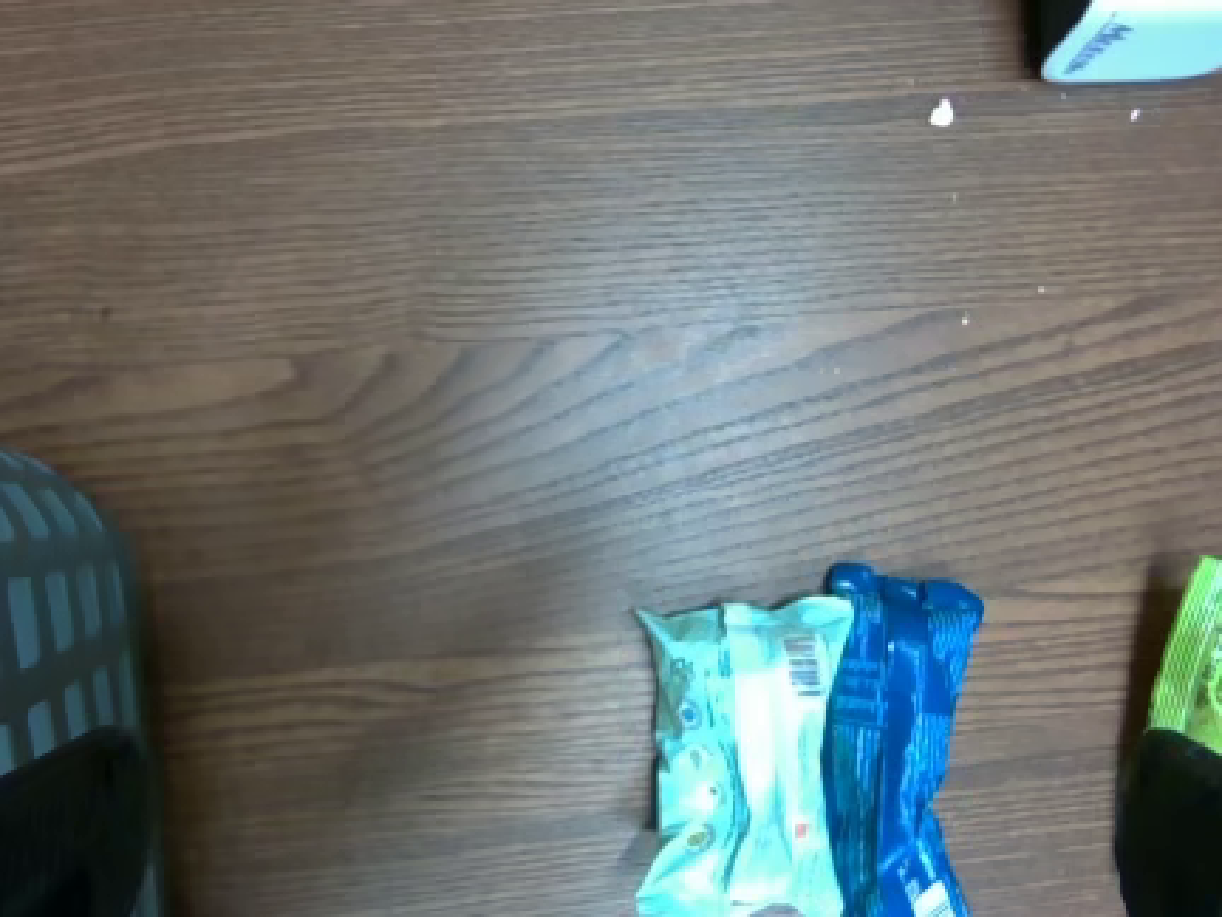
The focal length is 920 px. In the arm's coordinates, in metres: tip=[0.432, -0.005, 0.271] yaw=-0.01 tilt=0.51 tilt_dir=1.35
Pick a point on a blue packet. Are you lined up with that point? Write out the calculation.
Blue packet: at (895, 689)
Spot straight below the gripper: (536, 564)
Gap right in the image ≈ 0.137 m
Gap up in the image ≈ -0.046 m
Image right, in the arm's axes = (cos(yaw), sin(yaw)) = (cos(-0.01), sin(-0.01)) = (1.000, -0.010)
Image up, in the arm's axes = (-sin(yaw), cos(yaw)) = (0.010, 1.000)
Move = gap right * image right + gap up * image up = 0.137 * (1.000, -0.010) + (-0.046) * (0.010, 1.000) = (0.137, -0.047) m
Goal = tip + move = (0.432, -0.005) + (0.137, -0.047) = (0.569, -0.052) m
Distance to move = sqrt(0.137^2 + (-0.047)^2) = 0.145 m
Lined up (within 0.02 m)? 0.145 >= 0.02, so no
